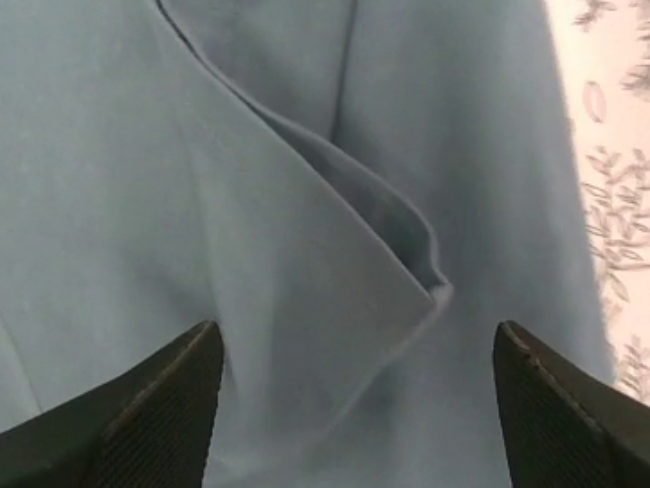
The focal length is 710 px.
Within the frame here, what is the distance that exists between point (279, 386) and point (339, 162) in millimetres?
62

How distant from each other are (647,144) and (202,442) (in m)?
0.143

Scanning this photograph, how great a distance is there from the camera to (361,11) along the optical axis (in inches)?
7.51

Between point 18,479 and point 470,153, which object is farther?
point 470,153

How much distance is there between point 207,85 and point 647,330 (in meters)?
0.139

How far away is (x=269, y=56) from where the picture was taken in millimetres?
190

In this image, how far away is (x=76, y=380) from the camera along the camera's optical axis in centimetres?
20.3

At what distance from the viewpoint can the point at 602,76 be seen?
194 mm

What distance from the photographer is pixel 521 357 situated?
0.399ft

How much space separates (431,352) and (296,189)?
59 mm

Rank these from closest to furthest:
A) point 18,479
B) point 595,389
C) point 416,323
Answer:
point 18,479 → point 595,389 → point 416,323

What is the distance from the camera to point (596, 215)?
195 mm

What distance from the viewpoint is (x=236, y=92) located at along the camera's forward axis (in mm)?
188

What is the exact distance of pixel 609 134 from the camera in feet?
0.637

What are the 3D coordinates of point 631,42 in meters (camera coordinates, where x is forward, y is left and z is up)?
(0.193, -0.086, 0.056)

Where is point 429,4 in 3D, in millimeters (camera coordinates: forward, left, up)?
(186, -28, 63)

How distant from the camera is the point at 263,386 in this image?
0.191 metres

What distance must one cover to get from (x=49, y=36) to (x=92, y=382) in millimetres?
98

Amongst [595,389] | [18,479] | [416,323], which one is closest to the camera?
[18,479]

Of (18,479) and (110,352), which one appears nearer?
(18,479)

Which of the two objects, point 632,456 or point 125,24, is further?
point 125,24

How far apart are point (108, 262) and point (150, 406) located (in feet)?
0.352

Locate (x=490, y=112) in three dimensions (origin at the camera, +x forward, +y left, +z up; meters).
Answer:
(0.186, -0.044, 0.035)
